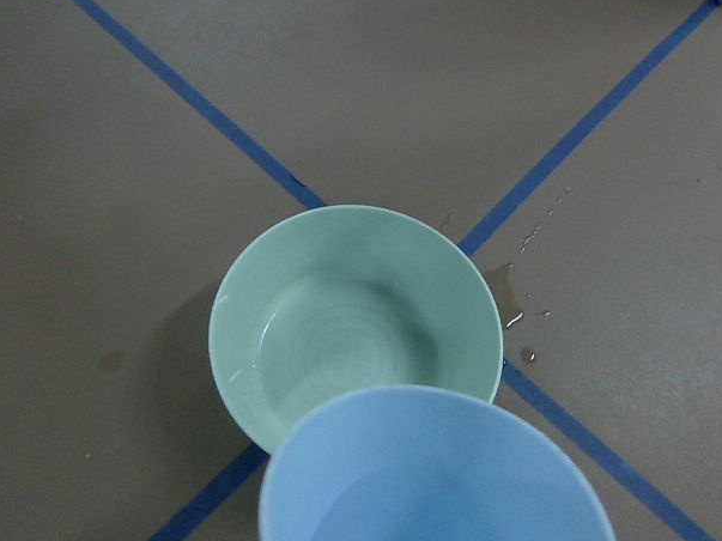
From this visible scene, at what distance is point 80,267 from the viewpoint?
0.275m

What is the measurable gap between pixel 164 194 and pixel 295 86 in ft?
0.353

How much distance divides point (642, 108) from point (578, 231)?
0.116 m

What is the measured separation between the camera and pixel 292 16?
372mm

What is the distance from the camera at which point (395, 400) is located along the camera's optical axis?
15.4 centimetres

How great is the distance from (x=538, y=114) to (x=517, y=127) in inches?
0.77

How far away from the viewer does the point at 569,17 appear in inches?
15.70

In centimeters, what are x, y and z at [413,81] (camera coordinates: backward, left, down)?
(-35.4, -3.4, -12.1)

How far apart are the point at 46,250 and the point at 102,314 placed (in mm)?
47

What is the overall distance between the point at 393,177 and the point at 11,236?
0.666 ft

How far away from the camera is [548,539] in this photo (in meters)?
0.148

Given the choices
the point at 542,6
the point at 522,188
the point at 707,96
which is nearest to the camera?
the point at 522,188

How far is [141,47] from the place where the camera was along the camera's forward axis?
1.136 ft

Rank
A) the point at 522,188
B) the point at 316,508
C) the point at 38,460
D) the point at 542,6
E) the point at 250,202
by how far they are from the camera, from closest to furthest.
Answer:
the point at 316,508, the point at 38,460, the point at 250,202, the point at 522,188, the point at 542,6

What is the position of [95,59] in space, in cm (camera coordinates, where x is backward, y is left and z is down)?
(-33.8, 16.3, -13.0)

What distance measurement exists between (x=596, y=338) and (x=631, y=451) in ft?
0.187

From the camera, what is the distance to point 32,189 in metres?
0.292

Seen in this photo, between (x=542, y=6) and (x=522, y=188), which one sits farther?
(x=542, y=6)

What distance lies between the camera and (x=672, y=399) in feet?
0.903

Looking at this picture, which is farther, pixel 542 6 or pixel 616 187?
pixel 542 6

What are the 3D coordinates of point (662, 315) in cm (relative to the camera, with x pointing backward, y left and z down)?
(-29.6, -16.2, 2.4)

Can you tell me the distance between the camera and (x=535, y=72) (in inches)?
14.53

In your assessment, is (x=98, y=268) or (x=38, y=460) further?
(x=98, y=268)
